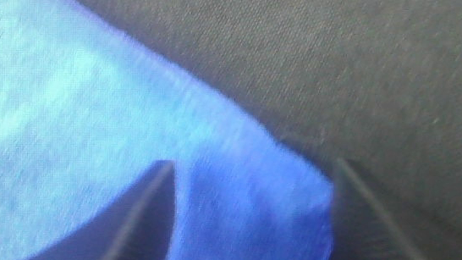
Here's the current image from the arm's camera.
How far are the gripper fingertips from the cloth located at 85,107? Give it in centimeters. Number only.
6.4

